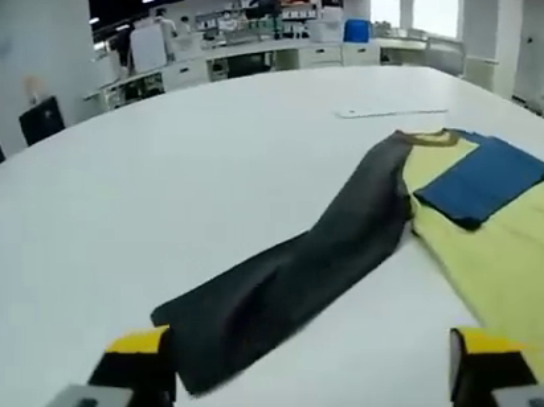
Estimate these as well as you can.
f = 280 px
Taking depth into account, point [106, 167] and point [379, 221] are 0.521 m apart.
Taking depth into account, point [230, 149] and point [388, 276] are 0.336 m apart.
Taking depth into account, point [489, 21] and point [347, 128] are 4.657 m apart.
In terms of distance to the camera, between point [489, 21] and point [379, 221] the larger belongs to point [489, 21].
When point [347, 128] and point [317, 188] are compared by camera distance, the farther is point [347, 128].
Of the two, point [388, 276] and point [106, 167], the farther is point [106, 167].
